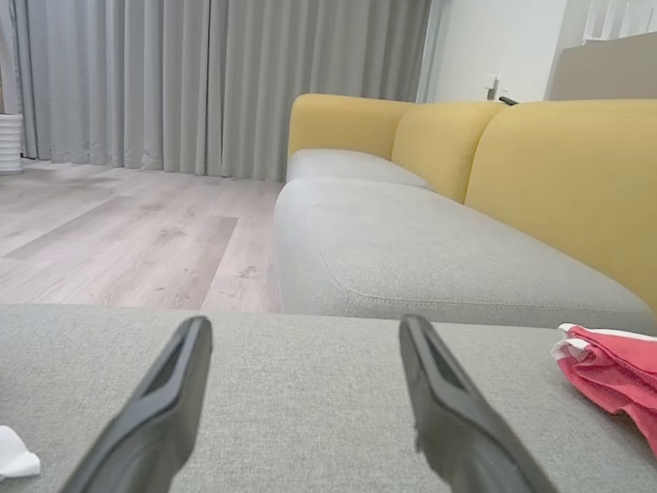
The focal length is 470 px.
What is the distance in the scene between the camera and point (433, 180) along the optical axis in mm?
2074

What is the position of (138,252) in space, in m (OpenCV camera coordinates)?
(-0.719, 0.022, 1.755)

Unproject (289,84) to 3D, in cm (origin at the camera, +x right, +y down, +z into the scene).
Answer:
(-29.2, -120.1, 363.2)

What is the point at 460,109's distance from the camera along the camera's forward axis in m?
1.984

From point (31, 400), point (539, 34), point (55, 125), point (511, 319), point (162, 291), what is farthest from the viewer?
point (55, 125)

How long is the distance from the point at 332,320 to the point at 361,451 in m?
0.215

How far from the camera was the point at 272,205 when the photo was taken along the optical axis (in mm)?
2844

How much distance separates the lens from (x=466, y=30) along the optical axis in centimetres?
285.1

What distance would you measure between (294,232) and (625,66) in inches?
45.06

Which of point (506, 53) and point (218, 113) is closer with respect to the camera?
point (506, 53)

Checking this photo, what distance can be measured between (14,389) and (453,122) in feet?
6.282

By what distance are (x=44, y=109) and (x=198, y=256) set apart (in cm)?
254.5

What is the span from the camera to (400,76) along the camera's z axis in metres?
3.709

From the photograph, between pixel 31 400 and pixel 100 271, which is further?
pixel 100 271

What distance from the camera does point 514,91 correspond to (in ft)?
7.117

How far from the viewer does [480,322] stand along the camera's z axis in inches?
27.60

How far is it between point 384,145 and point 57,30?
8.151ft

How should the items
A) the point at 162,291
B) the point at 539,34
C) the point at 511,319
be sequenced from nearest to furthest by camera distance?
the point at 511,319
the point at 162,291
the point at 539,34

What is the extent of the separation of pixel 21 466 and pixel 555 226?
119.9 cm

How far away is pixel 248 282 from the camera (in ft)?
5.235

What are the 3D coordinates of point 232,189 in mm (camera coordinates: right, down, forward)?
(-656, -383, 3227)

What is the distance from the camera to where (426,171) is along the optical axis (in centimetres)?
217.5

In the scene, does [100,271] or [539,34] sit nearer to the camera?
[100,271]
